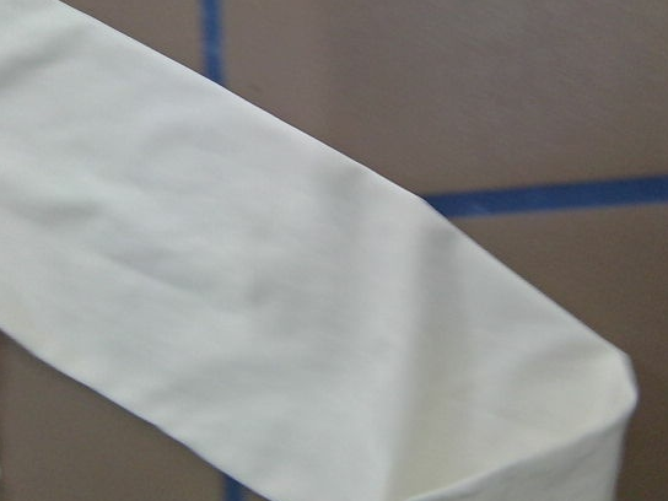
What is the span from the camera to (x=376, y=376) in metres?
0.24

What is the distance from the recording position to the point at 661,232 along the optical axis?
21.4 centimetres

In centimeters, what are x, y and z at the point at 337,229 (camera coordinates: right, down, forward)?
(0.1, -0.9, 24.8)

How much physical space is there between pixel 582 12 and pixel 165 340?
230 mm

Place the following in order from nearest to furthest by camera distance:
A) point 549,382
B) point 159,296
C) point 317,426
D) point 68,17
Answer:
point 549,382
point 317,426
point 159,296
point 68,17

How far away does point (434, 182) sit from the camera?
0.24 m

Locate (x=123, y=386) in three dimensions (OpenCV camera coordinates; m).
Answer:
(-0.099, 0.064, 0.272)

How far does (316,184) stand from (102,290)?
11.9 centimetres

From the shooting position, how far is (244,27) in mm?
273

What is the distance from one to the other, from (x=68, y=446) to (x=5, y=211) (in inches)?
4.88

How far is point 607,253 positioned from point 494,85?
0.08 m

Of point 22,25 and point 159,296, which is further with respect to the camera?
point 22,25

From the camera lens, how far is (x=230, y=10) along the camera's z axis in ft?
0.91

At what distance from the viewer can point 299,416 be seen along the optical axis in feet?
0.81

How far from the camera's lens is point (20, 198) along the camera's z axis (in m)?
0.29

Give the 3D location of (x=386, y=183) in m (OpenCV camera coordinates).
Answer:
(0.022, -0.029, 0.242)

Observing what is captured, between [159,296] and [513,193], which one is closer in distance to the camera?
[513,193]

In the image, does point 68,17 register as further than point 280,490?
Yes

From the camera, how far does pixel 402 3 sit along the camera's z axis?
0.827 ft

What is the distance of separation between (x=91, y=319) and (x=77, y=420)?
0.05 metres

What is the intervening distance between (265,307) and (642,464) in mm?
163

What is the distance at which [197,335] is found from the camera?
0.26 m

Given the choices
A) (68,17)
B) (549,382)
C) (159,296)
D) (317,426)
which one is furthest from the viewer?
(68,17)
